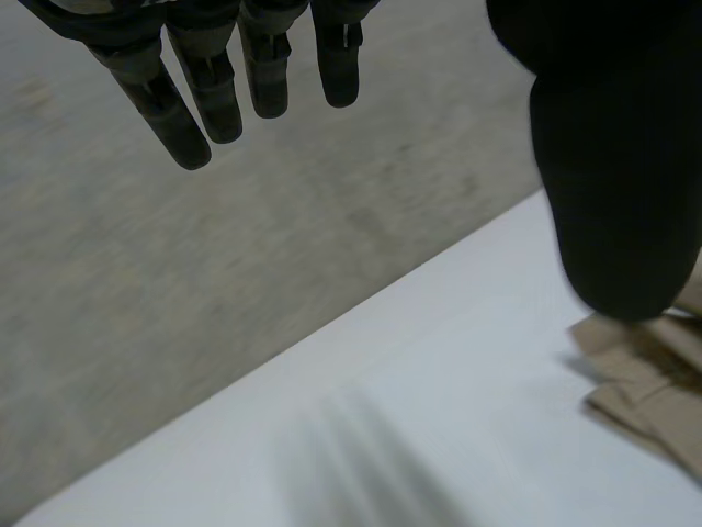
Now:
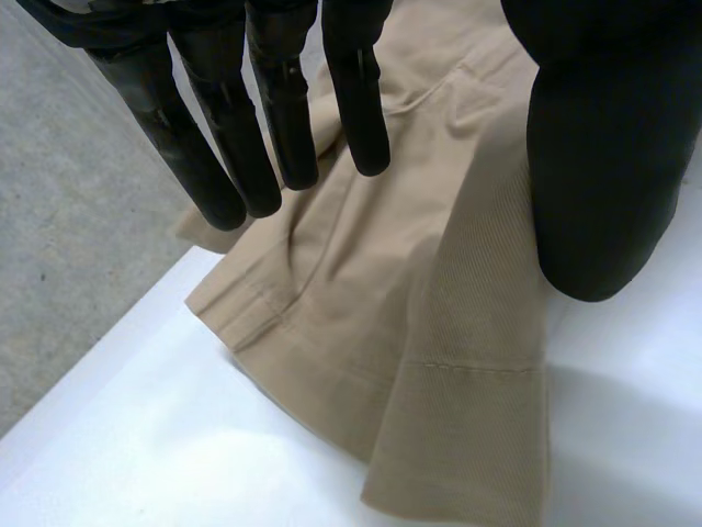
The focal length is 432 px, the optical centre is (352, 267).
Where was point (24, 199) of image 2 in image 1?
[224, 239]
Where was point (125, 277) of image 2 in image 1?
[278, 325]
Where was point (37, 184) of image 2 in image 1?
[237, 229]
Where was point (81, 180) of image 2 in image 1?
[272, 232]
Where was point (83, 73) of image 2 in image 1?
[304, 140]
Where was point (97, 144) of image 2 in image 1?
[294, 202]
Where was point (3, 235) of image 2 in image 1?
[199, 266]
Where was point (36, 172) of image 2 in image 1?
[240, 218]
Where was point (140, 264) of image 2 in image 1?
[295, 316]
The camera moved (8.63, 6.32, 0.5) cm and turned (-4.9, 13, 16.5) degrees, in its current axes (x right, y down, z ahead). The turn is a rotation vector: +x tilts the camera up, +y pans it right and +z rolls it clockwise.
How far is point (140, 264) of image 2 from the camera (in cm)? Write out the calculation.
Match in image 1: (295, 316)
Lens distortion: small
With the camera's turn undone = (295, 316) rotated by (4.9, -13, -16.5) degrees = (205, 310)
Shift in x = 205 - 140 = 65 px
Pixels from centre = 205 - 352 = -147 px
Depth = (focal length * move right - pixels from centre * move ahead) / shift = (432 * 8.63 - (-147) * 0.5) / 65 = (3728.16 - (-73.5)) / 65 = 3801.66 / 65 = 58.5 cm
